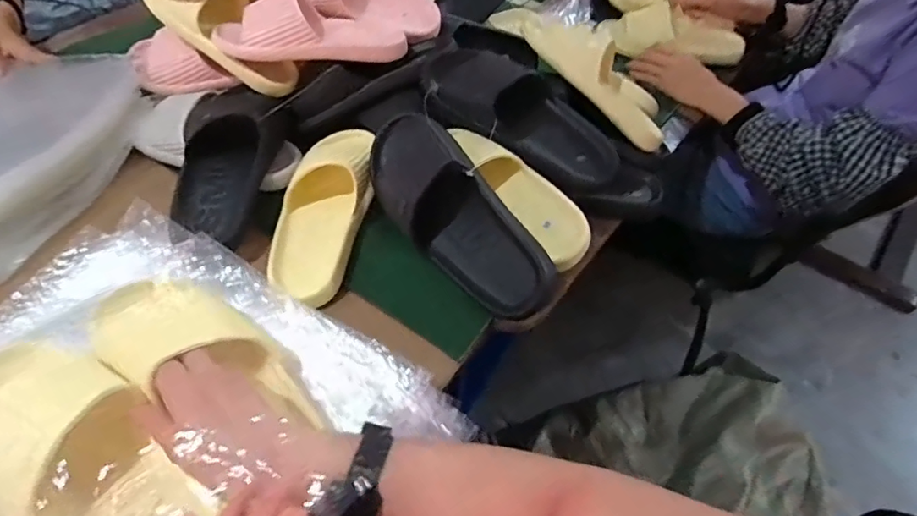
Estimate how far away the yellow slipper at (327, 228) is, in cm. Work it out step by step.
Opposite edges: (356, 128), (295, 299)
Actual size across the line of sight ≈ 21.3 cm
Size in the image = sqrt((356 - 295)^2 + (299 - 128)^2) = 182 px
Focal length ≈ 540 px
Depth = focal length * actual size / size in the image = 540 * 21.3 / 182 = 63.2 cm
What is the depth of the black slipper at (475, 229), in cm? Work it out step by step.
Opposite edges: (382, 127), (534, 313)
Actual size across the line of sight ≈ 26.7 cm
Size in the image = sqrt((534 - 382)^2 + (313 - 127)^2) = 240 px
Depth = focal length * actual size / size in the image = 540 * 26.7 / 240 = 60.1 cm
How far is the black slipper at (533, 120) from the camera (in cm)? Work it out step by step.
Opposite edges: (427, 65), (619, 169)
Actual size across the line of sight ≈ 27.2 cm
Size in the image = sqrt((619 - 427)^2 + (169 - 65)^2) = 218 px
Depth = focal length * actual size / size in the image = 540 * 27.2 / 218 = 67.4 cm
